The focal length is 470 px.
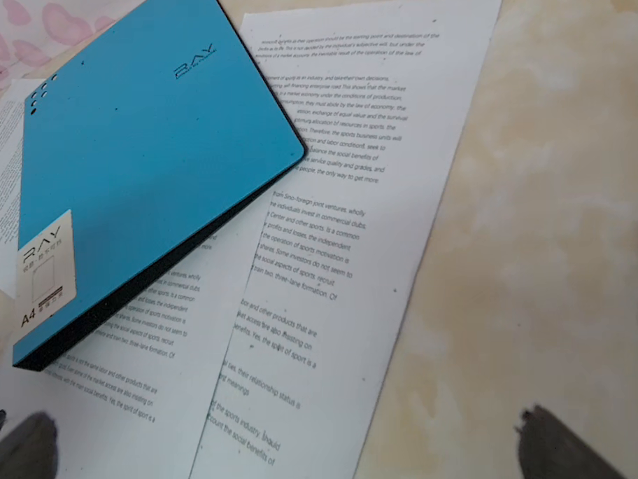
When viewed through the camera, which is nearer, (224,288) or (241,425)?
(241,425)

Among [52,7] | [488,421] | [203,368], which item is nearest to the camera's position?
[488,421]

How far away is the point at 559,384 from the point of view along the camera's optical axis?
19.1 centimetres

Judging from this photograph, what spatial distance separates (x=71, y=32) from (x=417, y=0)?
0.47 metres

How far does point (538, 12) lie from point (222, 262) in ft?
0.73

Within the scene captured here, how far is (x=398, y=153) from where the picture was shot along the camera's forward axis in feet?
0.85

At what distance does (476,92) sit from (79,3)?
1.640 feet

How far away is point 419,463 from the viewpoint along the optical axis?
0.20 meters

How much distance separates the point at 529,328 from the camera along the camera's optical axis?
202mm

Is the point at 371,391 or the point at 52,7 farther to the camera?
the point at 52,7

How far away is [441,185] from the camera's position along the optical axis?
9.48 inches

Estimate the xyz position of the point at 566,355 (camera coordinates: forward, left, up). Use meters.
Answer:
(0.193, -0.092, -0.039)

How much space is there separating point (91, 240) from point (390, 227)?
220 mm

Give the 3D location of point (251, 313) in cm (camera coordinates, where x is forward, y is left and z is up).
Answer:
(26.5, 3.8, -3.6)

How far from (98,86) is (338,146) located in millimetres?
278

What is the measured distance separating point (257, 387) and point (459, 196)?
134mm

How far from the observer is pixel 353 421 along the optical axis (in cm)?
22.1

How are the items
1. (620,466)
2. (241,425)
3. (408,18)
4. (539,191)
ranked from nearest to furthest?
(620,466), (539,191), (241,425), (408,18)

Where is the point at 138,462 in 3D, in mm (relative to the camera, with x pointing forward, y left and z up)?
(262, 98, -109)

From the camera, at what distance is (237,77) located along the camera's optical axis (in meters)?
0.35

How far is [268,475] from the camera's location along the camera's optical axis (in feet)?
0.75

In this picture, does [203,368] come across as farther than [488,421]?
Yes

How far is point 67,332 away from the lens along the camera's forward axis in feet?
1.08
